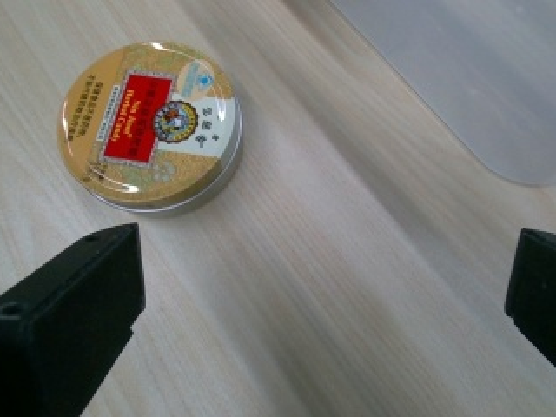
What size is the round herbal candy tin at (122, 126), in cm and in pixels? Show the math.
Real size ≈ 7.0 cm
Edge pixels: (59, 126), (240, 126)
Size in the image = 240 - 59 = 181 px
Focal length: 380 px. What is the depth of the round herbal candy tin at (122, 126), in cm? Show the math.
Distance = focal length * real size / size in the image = 380 * 7.0 / 181 = 14.7 cm
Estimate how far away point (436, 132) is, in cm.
16.5
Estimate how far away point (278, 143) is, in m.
0.166
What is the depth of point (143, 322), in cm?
14.7
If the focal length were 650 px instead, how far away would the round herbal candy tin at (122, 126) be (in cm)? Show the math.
Distance = focal length * real size / size in the image = 650 * 7.0 / 181 = 25.1 cm
